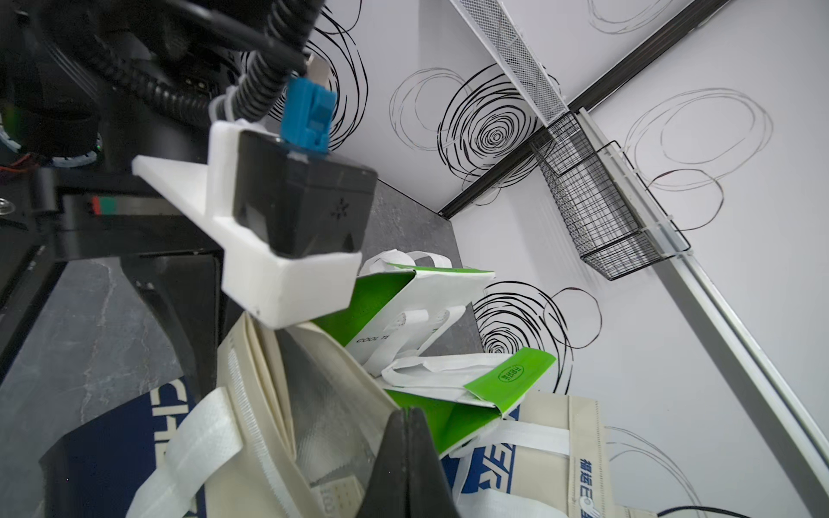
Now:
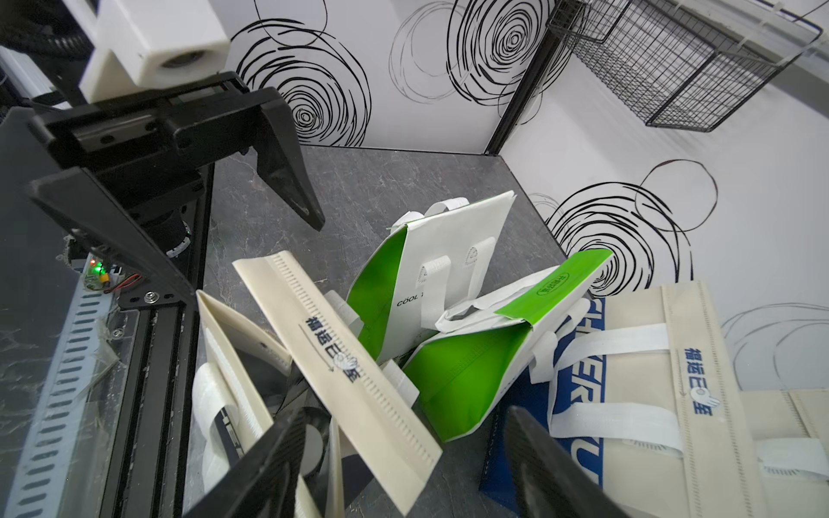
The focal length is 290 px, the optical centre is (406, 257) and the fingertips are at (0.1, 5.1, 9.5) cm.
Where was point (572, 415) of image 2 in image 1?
[483, 500]
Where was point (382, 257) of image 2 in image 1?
[366, 287]
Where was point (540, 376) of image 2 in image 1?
[460, 452]
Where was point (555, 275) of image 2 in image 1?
[511, 363]
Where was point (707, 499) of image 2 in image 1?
out of view
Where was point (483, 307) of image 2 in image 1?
[433, 370]
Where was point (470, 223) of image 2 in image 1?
[457, 288]
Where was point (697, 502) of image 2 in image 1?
out of view
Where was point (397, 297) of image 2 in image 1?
[361, 334]
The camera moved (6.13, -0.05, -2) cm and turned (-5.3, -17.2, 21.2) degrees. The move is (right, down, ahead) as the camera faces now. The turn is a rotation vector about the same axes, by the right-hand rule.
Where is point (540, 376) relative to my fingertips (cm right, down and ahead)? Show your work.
Match in image 1: (460, 452)
Lens distortion: small
Corrected for the turn = (460, 452) rotated by (5.3, 17.2, -21.2) degrees = (623, 389)
Parallax in x = 623 - 540 = 83 px
Pixels from centre = 623 - 406 = 217 px
Depth = (focal length * move right - pixels from centre * move ahead) / parallax = (290 * 6.13 - 217 * (-2)) / 83 = (1777.7 - (-434)) / 83 = 2211.7 / 83 = 26.6 cm
Right of the camera ~ 12.3 cm
Down from the camera ~ 10.2 cm
Offset = (right, down, depth) - fingertips = (12.3, 10.2, 26.6) - (0.1, 5.1, 9.5) = (12.2, 5.1, 17.1) cm
Between the fingers? no
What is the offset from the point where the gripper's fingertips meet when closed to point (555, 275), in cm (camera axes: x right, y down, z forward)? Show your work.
Match in image 1: (511, 363)
Lens distortion: small
Corrected for the turn = (511, 363) rotated by (5.3, 17.2, -21.2) degrees = (653, 282)
Parallax in x = 653 - 555 = 98 px
Pixels from centre = 653 - 406 = 247 px
Depth = (focal length * move right - pixels from centre * move ahead) / parallax = (290 * 6.13 - 247 * (-2)) / 98 = (1777.7 - (-494)) / 98 = 2271.7 / 98 = 23.2 cm
Right of the camera ~ 12.0 cm
Down from the camera ~ 1.3 cm
Offset = (right, down, depth) - fingertips = (12.0, 1.3, 23.2) - (0.1, 5.1, 9.5) = (11.9, -3.8, 13.7) cm
Between the fingers? no
